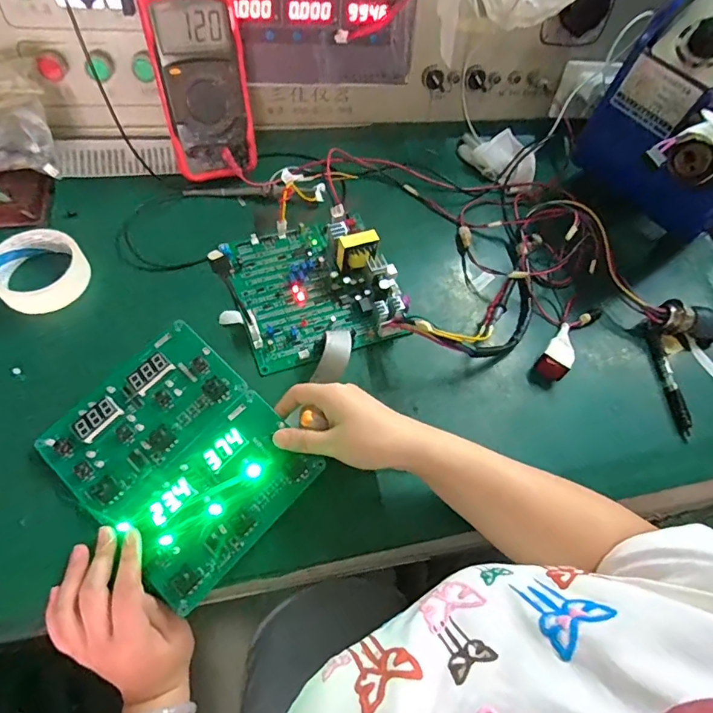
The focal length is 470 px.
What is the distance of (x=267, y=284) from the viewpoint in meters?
0.53

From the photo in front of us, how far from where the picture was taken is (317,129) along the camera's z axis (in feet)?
2.09

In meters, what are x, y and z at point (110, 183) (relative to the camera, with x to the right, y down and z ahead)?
(-0.299, -0.210, 0.569)

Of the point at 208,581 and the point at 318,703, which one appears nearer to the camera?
the point at 318,703

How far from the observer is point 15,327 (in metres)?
0.47

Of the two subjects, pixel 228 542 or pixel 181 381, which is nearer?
pixel 228 542

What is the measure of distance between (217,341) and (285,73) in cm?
34.9

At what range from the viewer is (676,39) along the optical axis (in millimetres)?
468

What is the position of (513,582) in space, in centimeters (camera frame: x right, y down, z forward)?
(10.4, 15.0, 31.1)

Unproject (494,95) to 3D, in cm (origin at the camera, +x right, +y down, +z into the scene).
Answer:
(18.7, -35.4, 63.5)

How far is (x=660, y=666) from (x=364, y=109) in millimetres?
642

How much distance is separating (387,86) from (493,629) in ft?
2.01

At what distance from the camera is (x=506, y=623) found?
28.3cm

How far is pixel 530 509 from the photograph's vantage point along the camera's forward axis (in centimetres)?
38.2

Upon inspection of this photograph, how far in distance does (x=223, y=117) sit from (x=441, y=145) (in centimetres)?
29.5

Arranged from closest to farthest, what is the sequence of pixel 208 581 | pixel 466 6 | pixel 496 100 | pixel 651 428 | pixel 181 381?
pixel 208 581, pixel 181 381, pixel 651 428, pixel 466 6, pixel 496 100

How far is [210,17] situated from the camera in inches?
19.23

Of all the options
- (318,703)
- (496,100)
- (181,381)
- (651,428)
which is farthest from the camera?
(496,100)

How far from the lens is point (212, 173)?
579mm

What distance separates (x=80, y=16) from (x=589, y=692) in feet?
2.39

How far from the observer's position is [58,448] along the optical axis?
1.344 ft

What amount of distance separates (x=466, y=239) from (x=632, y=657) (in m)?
0.45

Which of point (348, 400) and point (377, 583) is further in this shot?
point (377, 583)
